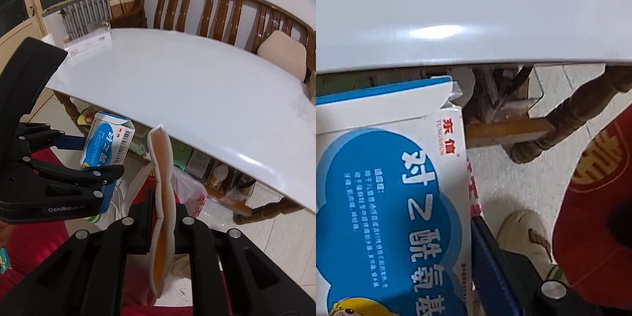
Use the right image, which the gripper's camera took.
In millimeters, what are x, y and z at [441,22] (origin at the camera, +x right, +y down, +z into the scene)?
(-15, -70, 170)

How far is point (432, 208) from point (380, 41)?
0.309 feet

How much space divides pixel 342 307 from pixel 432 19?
0.14 metres

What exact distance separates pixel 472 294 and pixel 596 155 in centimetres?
6.2

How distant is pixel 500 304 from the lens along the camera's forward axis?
0.289ft

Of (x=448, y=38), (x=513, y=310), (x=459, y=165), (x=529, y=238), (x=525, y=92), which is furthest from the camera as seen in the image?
(x=529, y=238)

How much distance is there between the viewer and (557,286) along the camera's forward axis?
8.7 centimetres

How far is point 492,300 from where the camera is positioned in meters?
0.09

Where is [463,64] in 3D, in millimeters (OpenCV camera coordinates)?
(-4, -48, 174)

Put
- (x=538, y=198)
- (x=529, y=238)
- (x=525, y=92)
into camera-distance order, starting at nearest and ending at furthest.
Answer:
1. (x=525, y=92)
2. (x=529, y=238)
3. (x=538, y=198)

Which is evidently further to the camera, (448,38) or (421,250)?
(448,38)

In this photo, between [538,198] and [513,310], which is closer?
[513,310]

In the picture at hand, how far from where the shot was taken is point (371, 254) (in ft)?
0.33

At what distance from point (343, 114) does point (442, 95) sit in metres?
0.03

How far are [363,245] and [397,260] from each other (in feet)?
0.04

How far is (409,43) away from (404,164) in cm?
8.8

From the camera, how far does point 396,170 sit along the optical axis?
0.315 feet

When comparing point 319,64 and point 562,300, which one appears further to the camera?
point 319,64

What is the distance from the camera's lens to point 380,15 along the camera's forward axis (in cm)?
15.8

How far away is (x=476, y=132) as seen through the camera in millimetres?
557

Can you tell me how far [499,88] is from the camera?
1.690 ft

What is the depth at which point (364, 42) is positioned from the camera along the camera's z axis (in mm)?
152

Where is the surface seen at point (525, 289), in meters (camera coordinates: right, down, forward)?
(0.015, 0.034, 0.087)
